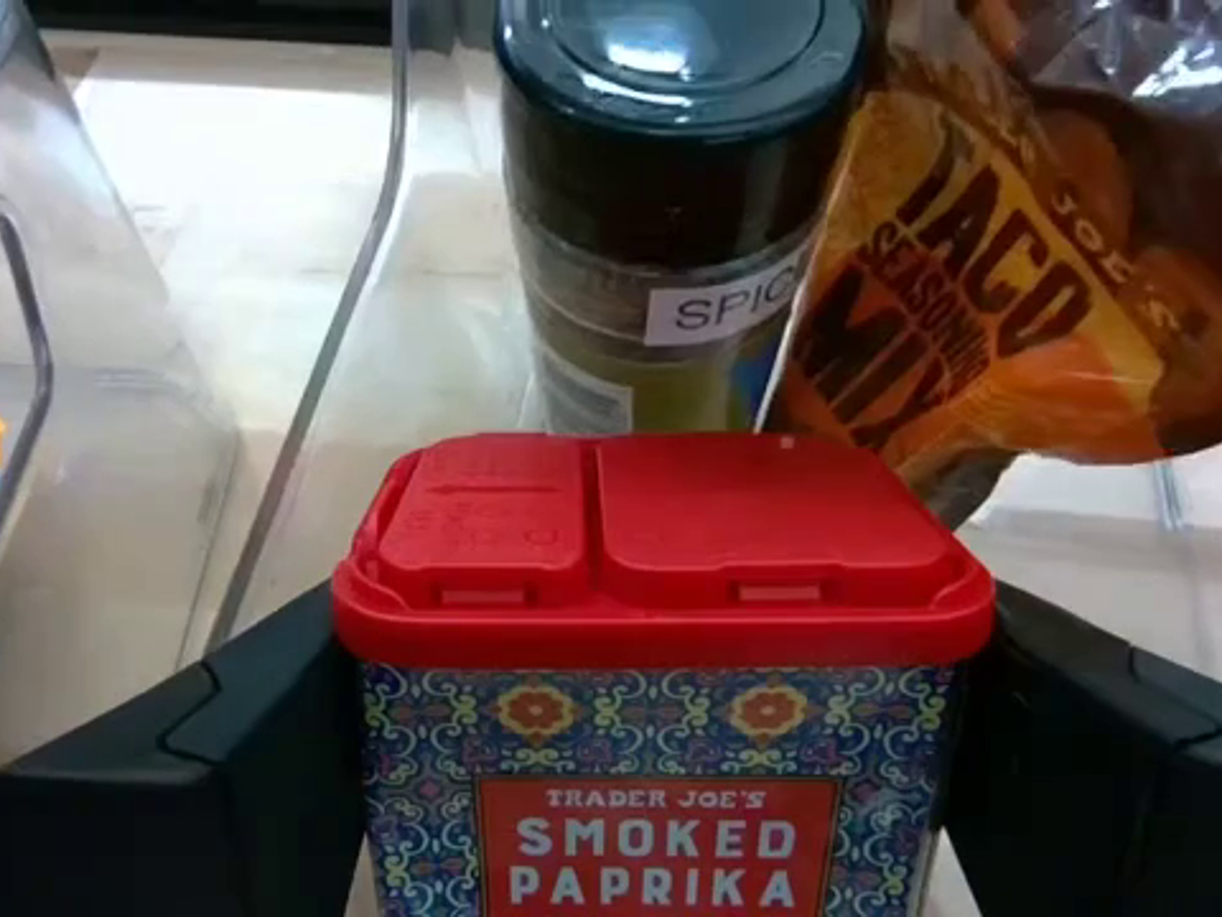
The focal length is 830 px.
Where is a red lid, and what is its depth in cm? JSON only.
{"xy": [726, 548], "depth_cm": 8.0}
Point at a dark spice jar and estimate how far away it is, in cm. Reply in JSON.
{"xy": [675, 100], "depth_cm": 8.5}
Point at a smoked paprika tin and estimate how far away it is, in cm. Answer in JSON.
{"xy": [665, 620], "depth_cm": 7.5}
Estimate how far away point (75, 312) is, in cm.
21.4
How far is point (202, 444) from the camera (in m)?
0.193
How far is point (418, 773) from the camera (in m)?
0.082
